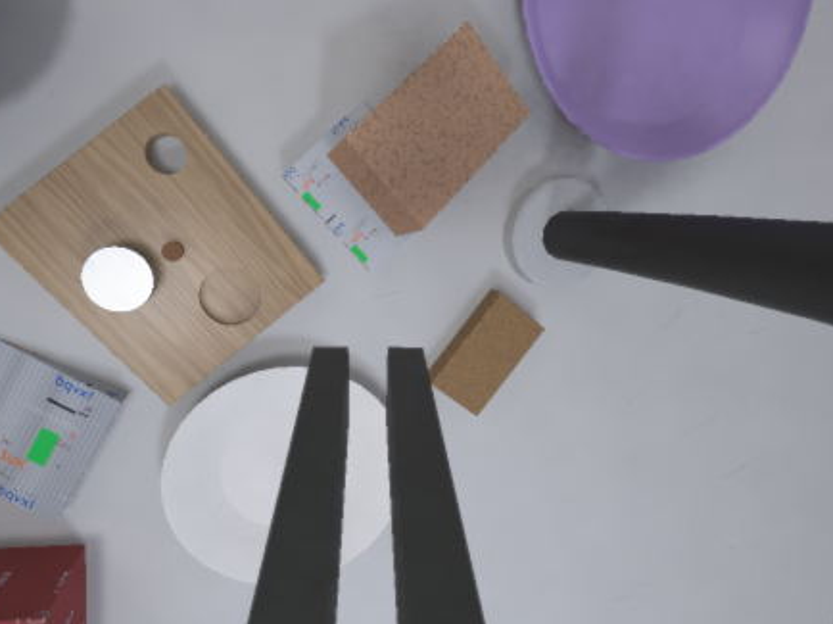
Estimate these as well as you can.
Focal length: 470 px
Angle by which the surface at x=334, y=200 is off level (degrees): 0
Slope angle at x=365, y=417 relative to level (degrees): 26
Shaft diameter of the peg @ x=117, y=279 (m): 0.042
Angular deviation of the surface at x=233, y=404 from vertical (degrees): 64
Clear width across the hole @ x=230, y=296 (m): 0.044
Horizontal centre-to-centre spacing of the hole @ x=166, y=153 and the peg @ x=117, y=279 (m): 0.087
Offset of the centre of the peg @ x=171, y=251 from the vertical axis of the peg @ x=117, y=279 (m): 0.037
